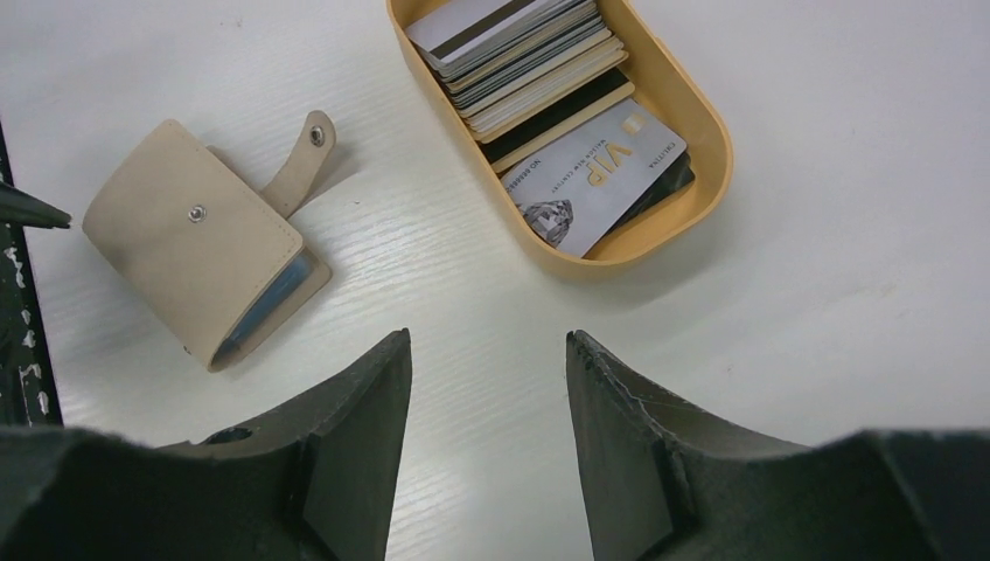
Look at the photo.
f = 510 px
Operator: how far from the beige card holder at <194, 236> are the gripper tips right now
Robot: about 172 mm
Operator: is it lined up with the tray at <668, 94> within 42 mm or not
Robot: nope
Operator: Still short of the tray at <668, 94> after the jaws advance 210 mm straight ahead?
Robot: nope
